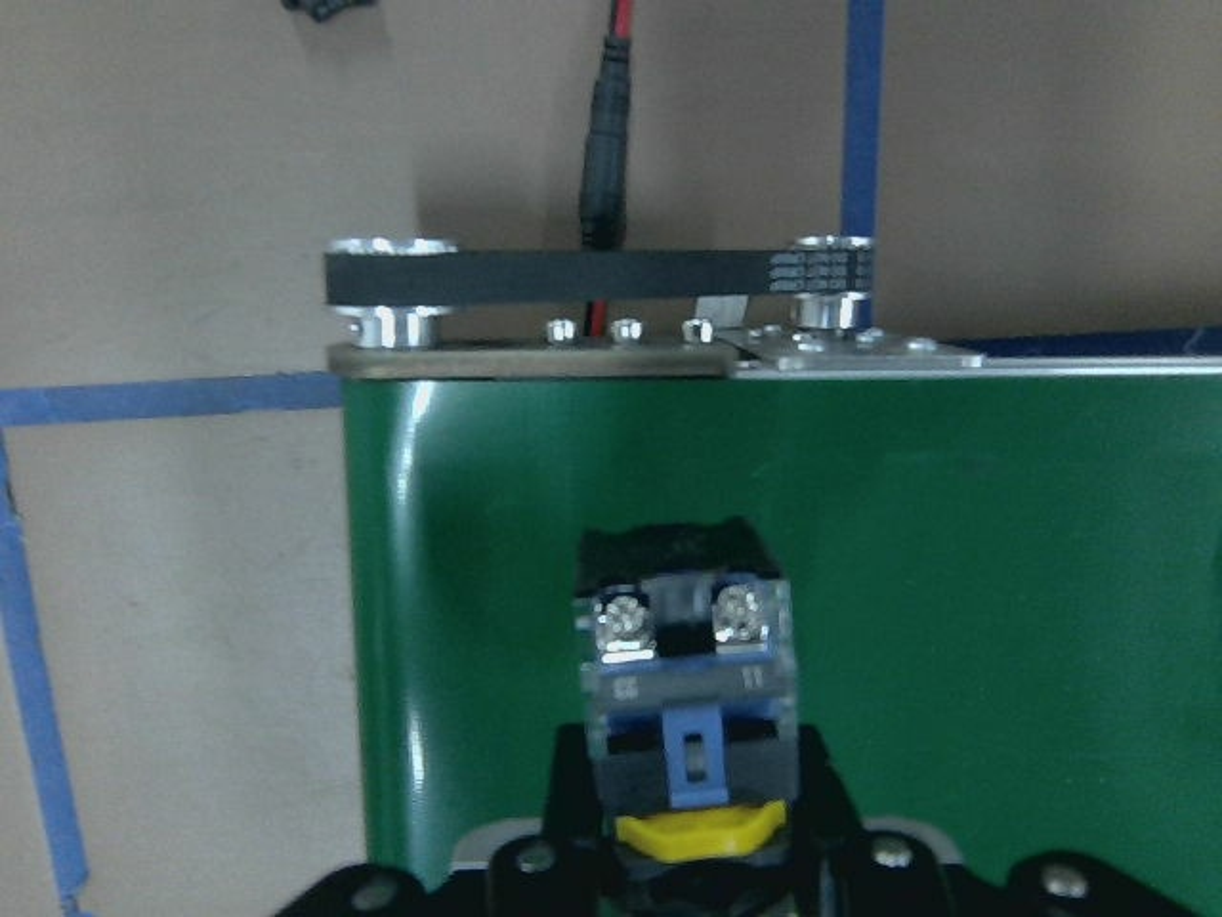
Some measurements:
### Estimate the actual length of the yellow button @ <722, 831>. Tell me briefly.
around 0.9 inches

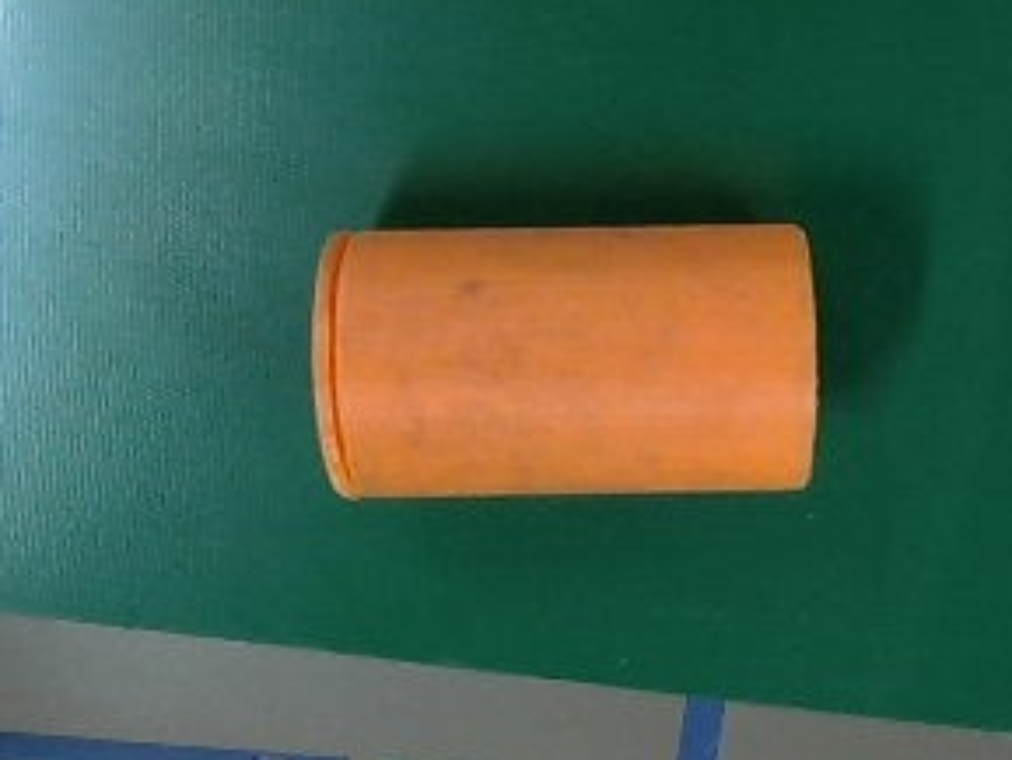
### Estimate the actual length of the orange cylinder @ <484, 362>. Tell me briefly.
around 3.2 inches

